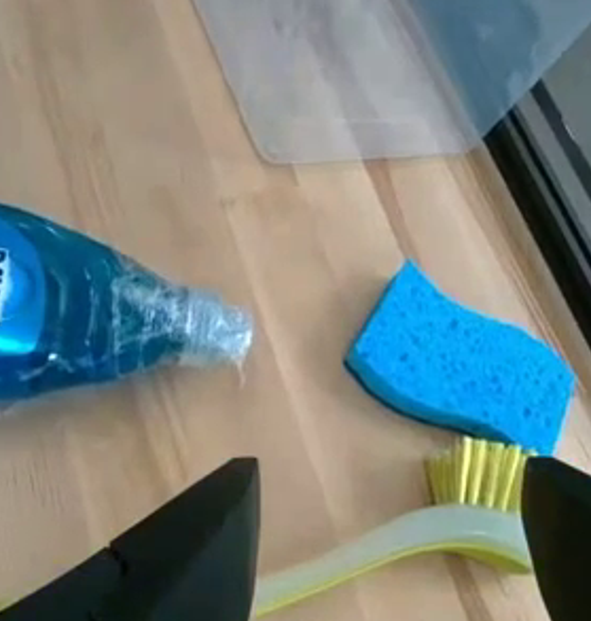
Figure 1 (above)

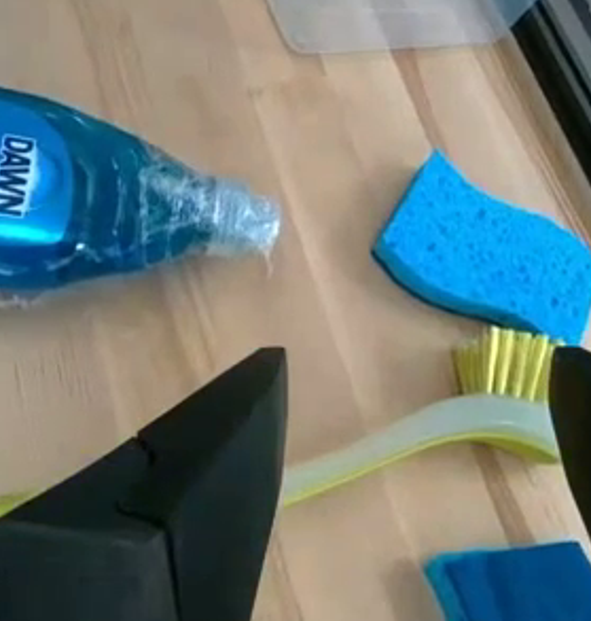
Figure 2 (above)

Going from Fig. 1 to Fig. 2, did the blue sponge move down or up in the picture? Up.
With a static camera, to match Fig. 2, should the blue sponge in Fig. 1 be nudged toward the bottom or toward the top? Toward the top.
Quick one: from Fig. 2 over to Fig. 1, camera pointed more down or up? Up.
